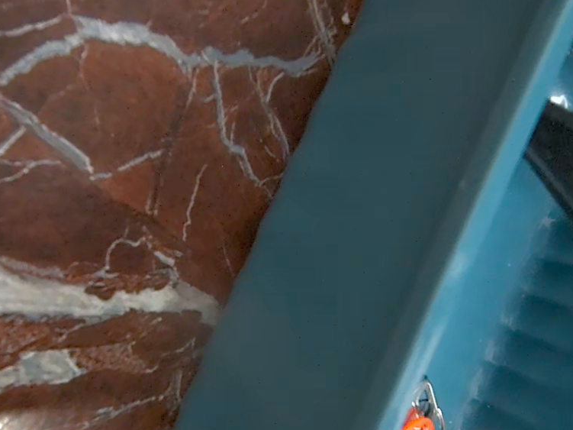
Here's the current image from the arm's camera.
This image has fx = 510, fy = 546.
> Compare the spot at column 494, row 395 with the spot at column 65, row 241: which one is closer to the camera? Answer in JSON.
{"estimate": "spot at column 65, row 241"}
> Is the spot at column 521, row 327 nearer the camera than the spot at column 163, row 198, or is it the reverse? Answer in JSON.
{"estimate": "spot at column 163, row 198"}
> How far does the camera sit from the spot at column 445, row 405? I need it in centimetres. Answer in JSON.
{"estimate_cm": 20.9}
> At what distance from the camera does the spot at column 82, row 423 appear? I need it in centimetres. Answer in JSON.
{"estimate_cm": 11.5}
